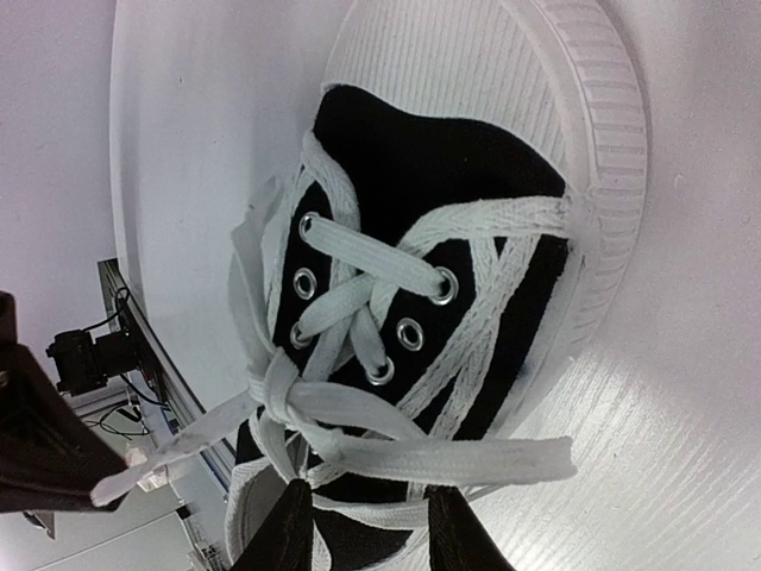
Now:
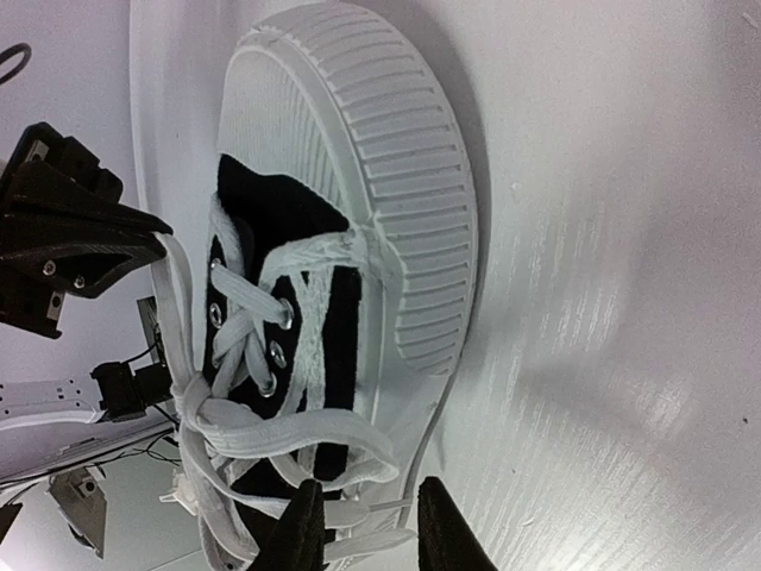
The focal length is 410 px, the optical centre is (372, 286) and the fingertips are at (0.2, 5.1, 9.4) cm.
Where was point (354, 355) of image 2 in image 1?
[532, 337]
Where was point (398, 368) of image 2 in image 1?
[562, 351]
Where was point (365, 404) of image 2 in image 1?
[520, 392]
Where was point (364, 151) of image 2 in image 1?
[596, 115]
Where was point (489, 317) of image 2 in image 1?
[626, 304]
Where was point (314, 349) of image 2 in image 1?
[486, 329]
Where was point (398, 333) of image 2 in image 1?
[578, 314]
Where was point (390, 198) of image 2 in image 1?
[611, 169]
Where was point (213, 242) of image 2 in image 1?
[307, 191]
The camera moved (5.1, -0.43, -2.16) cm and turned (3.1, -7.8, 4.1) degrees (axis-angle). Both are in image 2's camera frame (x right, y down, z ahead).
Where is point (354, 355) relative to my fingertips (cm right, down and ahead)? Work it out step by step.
In image 1: (532, 337)
Lens distortion: small
Without the rotation = (532, 337) rotated by (-3.1, 7.8, -4.1) degrees = (606, 349)
Disparity in x = 606 - 354 = 252 px
Pixels from centre = 606 - 372 = 234 px
Depth = (focal length * move right - pixels from centre * move ahead) / disparity = (410 * 5.1 - 234 * (-2.16)) / 252 = (2091 - (-505.44)) / 252 = 2596.44 / 252 = 10.3 cm
Right of the camera = (x - centre x) * depth / focal length = (354 - 372) * 10.3 / 410 = -0.5 cm
Down from the camera = (y - centre y) * depth / focal length = (355 - 286) * 10.3 / 410 = 1.7 cm
From the fingertips = (right, down, depth) - fingertips = (-0.5, 1.7, 10.3) - (0.2, 5.1, 9.4) = (-0.7, -3.4, 0.9) cm
Is that point where the fingertips would close? no
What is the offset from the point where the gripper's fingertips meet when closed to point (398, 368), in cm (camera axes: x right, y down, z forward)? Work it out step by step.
In image 1: (562, 351)
Lens distortion: significant, but it mostly cancels in the depth
Without the rotation = (562, 351) rotated by (-3.1, 7.8, -4.1) degrees = (643, 363)
Disparity in x = 643 - 398 = 245 px
Pixels from centre = 643 - 372 = 271 px
Depth = (focal length * move right - pixels from centre * move ahead) / disparity = (410 * 5.1 - 271 * (-2.16)) / 245 = (2091 - (-585.36)) / 245 = 2676.36 / 245 = 10.9 cm
Right of the camera = (x - centre x) * depth / focal length = (398 - 372) * 10.9 / 410 = 0.7 cm
Down from the camera = (y - centre y) * depth / focal length = (368 - 286) * 10.9 / 410 = 2.2 cm
From the fingertips = (right, down, depth) - fingertips = (0.7, 2.2, 10.9) - (0.2, 5.1, 9.4) = (0.5, -2.9, 1.5) cm
Is that point where the fingertips would close? no
